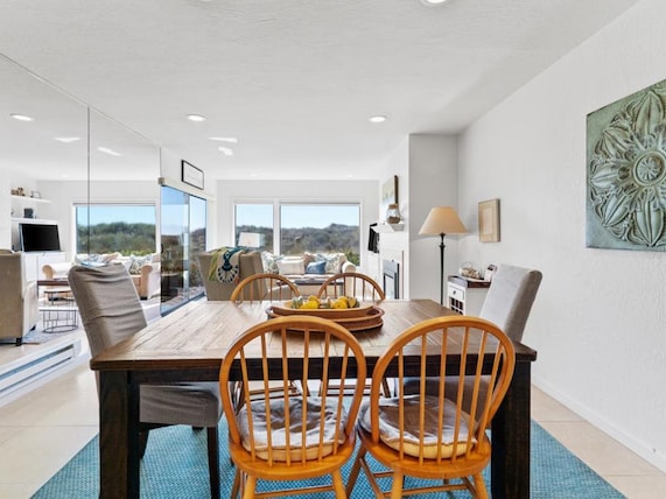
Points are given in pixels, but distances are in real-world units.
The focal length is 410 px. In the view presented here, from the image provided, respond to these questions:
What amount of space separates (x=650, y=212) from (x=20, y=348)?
4338mm

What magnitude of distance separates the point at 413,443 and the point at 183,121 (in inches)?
155

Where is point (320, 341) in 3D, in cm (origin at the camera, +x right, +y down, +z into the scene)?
(-5, 35, 156)

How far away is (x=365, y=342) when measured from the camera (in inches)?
60.2

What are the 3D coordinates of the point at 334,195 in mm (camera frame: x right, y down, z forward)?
(24, -1087, 8188)

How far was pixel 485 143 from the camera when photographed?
3.93m

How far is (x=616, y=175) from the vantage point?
220 cm

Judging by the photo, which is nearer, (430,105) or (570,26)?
(570,26)

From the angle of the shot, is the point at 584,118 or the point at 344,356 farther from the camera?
the point at 584,118

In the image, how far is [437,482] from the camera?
1876mm

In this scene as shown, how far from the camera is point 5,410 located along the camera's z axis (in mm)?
2698

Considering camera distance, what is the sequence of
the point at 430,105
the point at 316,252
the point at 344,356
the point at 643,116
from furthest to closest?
the point at 316,252 → the point at 430,105 → the point at 643,116 → the point at 344,356

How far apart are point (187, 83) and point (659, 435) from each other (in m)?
3.69

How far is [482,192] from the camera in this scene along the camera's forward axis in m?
4.00

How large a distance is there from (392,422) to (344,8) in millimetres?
2010

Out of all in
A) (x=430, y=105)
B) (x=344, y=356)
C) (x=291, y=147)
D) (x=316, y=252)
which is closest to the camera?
(x=344, y=356)

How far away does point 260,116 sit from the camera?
3.98 m

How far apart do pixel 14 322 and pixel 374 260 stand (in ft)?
18.2

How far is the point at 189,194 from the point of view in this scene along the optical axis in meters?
6.62

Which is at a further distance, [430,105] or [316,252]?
[316,252]

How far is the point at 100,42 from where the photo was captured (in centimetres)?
252

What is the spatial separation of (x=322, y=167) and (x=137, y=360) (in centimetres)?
560

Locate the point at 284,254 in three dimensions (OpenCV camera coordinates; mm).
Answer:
(-984, 105, 8224)
